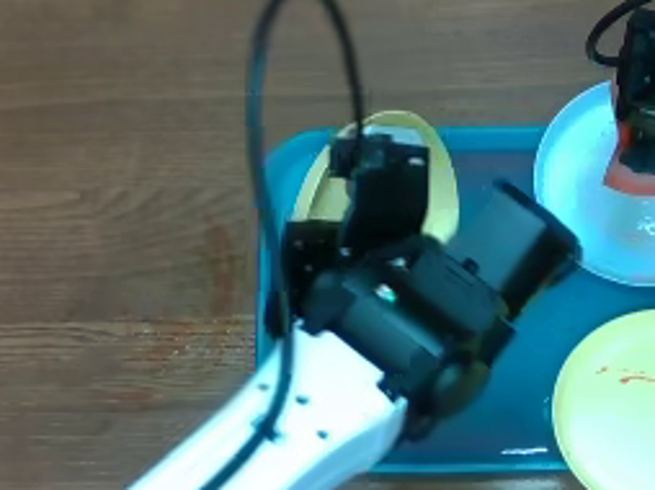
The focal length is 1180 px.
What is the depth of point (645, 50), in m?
0.735
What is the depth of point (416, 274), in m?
0.597
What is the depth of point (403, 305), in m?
0.539
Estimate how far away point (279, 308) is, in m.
0.674
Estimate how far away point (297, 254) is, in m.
0.664
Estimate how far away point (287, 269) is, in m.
0.665
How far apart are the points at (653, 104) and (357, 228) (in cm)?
19.8
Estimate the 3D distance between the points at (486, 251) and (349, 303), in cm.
9.0
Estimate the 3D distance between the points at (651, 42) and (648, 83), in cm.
3.0
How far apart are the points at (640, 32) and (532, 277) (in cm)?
21.8
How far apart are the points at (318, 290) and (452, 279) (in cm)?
8.5
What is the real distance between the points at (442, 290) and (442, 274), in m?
0.008
